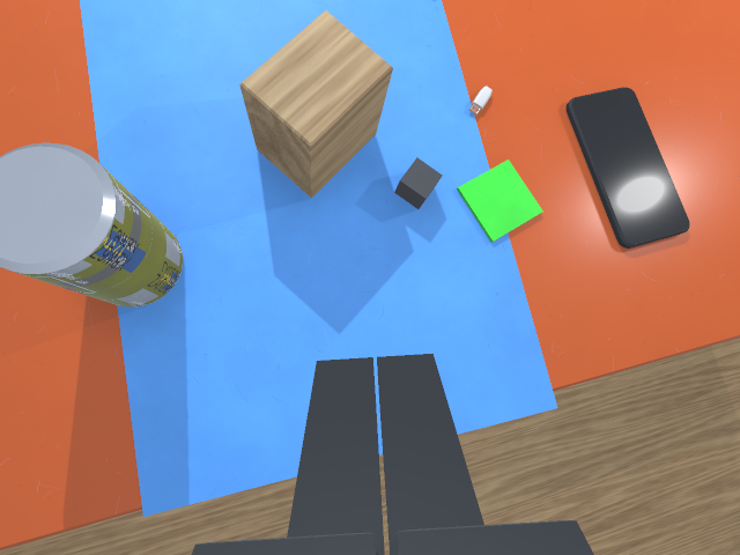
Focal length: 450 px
Q: Depth estimate for the plug at pixel 481,100, please.
A: 38.3 cm
Q: Depth order question: does the can at pixel 82,228 come after the phone at pixel 627,167 going away from the camera?
A: nope
Q: Find the depth of the block at pixel 417,183.
A: 34.1 cm
Q: what depth is the tile at pixel 500,200 at
A: 36.9 cm
